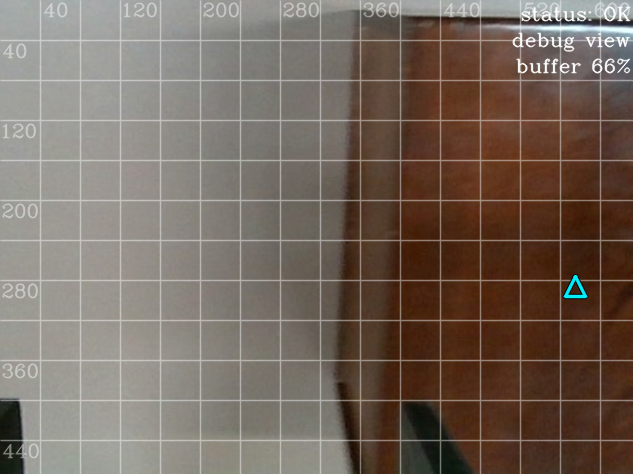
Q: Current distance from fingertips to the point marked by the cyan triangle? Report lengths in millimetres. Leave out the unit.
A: 267
